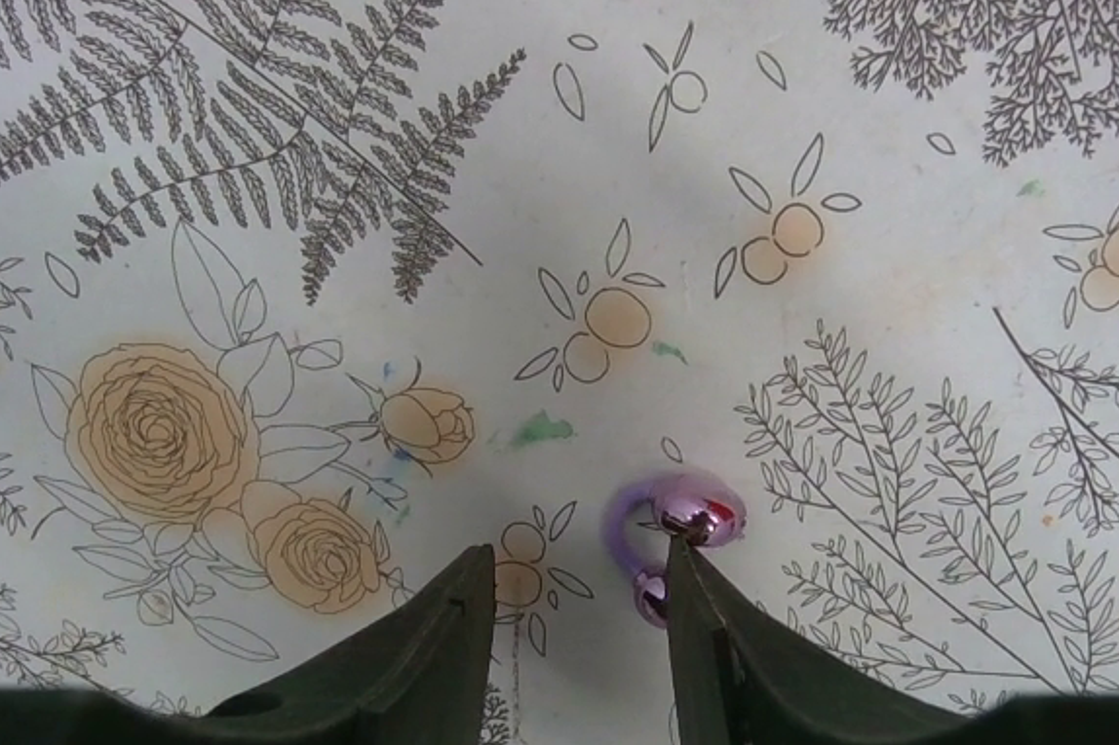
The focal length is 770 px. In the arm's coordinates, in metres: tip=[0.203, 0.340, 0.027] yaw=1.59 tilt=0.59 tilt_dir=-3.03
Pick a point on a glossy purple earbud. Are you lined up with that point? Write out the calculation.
Glossy purple earbud: at (693, 506)
Going straight down, the gripper lands at: (584, 538)
Error right in the picture ≈ 0.022 m
Error up in the picture ≈ 0.009 m
Picture right, in the arm's axes = (cos(yaw), sin(yaw)) = (cos(1.59), sin(1.59)) = (-0.019, 1.000)
Picture up, in the arm's axes = (-sin(yaw), cos(yaw)) = (-1.000, -0.019)
Move = error right * picture right + error up * picture up = 0.022 * (-0.019, 1.000) + 0.009 * (-1.000, -0.019) = (-0.009, 0.022) m
Target = tip + move = (0.203, 0.340) + (-0.009, 0.022) = (0.194, 0.362) m
Length of the move = sqrt((-0.009)^2 + 0.022^2) = 0.024 m
Lined up (within 0.02 m)? 0.024 >= 0.02, so no
